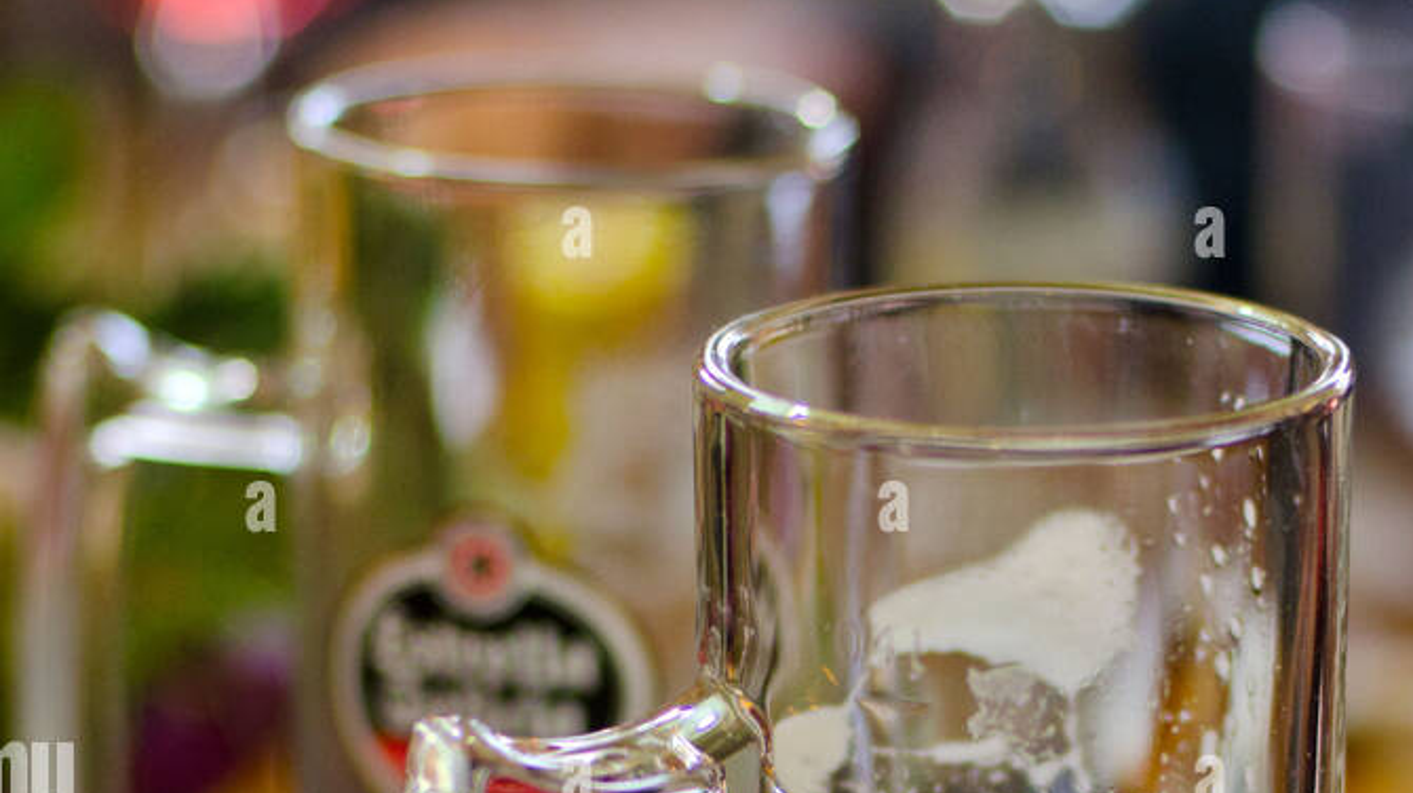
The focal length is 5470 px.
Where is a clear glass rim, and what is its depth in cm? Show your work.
Position in the image: (1028, 439)
Edge pixels: (699, 374), (1350, 374)
Size in the image = 1350 − 699 = 651 px
Actual size ≈ 6.4 cm
Depth = focal length × actual size ÷ size in the image = 5470 × 6.4 ÷ 651 = 53.8 cm
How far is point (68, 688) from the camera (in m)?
0.703
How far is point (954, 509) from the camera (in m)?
0.536
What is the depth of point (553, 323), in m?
0.661
